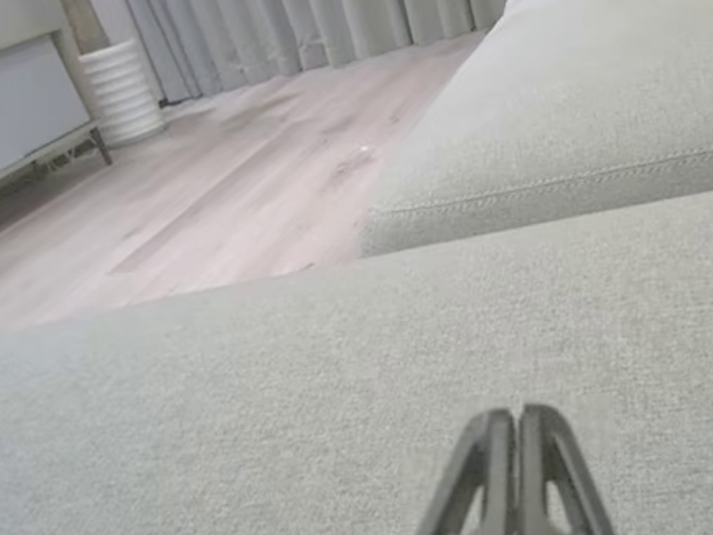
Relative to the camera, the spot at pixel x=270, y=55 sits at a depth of 164.5 inches.
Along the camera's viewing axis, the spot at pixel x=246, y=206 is 87.4 inches out.
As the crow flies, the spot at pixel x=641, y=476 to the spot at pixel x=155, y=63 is 173.6 inches.
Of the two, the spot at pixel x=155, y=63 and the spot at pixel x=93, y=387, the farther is the spot at pixel x=155, y=63.
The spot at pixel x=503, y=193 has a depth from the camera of 26.1 inches.
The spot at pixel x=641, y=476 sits 8.8 inches from the camera.
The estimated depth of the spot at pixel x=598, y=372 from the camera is 10.9 inches.
